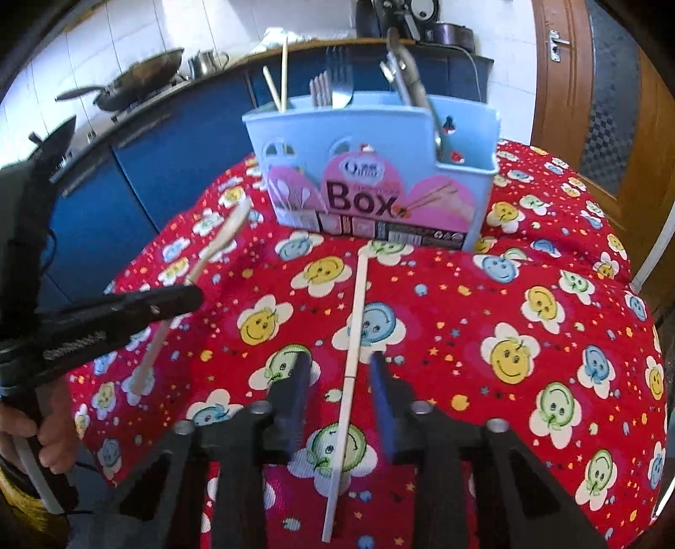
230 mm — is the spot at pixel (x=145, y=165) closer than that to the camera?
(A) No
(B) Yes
(A) No

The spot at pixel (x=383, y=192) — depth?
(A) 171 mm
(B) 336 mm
(A) 171 mm

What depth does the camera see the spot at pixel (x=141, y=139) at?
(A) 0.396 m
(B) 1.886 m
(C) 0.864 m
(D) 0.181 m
(A) 0.396 m

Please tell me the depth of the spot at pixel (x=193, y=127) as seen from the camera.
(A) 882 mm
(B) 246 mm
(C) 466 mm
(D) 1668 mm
(C) 466 mm

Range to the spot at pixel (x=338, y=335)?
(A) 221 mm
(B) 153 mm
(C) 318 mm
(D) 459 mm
(B) 153 mm

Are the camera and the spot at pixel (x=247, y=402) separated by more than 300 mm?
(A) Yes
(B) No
(B) No

